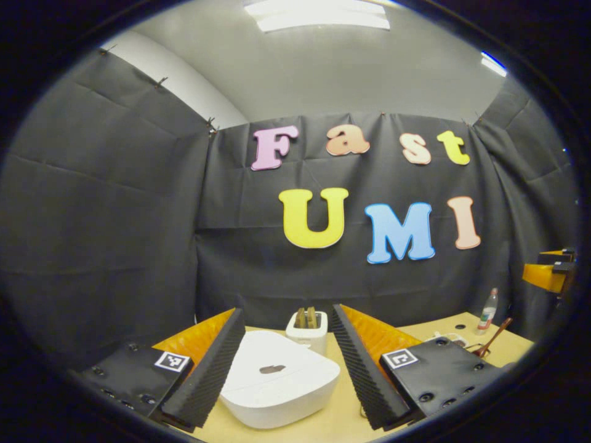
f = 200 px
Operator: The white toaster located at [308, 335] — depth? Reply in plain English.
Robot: I'd estimate 0.536 meters.
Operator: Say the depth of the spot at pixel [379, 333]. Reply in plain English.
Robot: 0.095 meters or so.
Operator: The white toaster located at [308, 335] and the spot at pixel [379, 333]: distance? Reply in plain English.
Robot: approx 0.555 meters
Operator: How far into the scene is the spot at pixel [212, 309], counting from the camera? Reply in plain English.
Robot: Around 0.964 meters.
